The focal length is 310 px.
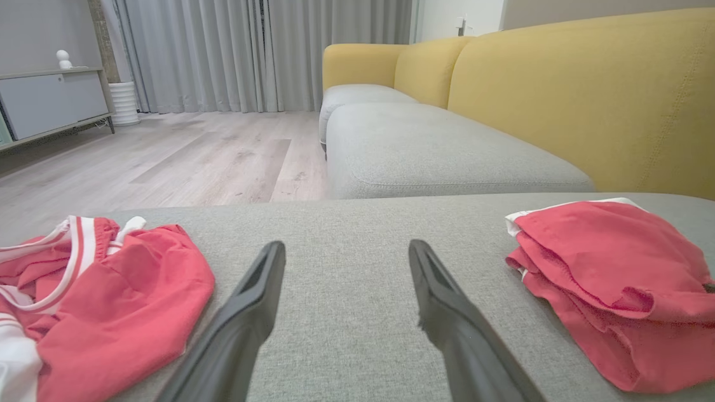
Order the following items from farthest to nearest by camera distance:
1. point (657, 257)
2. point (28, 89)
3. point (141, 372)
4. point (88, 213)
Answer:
point (28, 89) → point (88, 213) → point (657, 257) → point (141, 372)

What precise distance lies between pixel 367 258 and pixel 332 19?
3604mm

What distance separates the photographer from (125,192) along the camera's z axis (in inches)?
54.57

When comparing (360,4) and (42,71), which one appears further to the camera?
(360,4)

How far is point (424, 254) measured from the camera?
0.099 metres

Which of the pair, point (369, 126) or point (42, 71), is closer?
point (369, 126)

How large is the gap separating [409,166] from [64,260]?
0.571 meters

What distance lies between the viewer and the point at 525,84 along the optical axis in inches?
40.35

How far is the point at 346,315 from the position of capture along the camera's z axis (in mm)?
222

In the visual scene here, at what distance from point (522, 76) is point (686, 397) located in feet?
3.495

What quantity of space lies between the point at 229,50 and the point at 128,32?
3.283 ft

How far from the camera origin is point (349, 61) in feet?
8.715

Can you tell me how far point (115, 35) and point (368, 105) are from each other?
323.4 cm

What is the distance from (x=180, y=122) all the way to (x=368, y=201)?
9.933ft

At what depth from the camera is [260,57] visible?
3.360m

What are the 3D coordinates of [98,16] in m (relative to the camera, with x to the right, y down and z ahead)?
(-2.130, -1.529, 2.493)

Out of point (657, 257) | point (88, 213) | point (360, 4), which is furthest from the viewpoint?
point (360, 4)

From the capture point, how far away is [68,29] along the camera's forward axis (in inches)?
93.28

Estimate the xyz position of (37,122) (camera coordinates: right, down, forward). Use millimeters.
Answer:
(-1882, -472, 1714)

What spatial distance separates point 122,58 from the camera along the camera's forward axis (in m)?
3.135

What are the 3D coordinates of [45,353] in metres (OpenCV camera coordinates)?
(-0.175, 0.085, 0.154)

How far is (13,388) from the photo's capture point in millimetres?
127

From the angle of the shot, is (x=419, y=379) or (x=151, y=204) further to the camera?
(x=151, y=204)
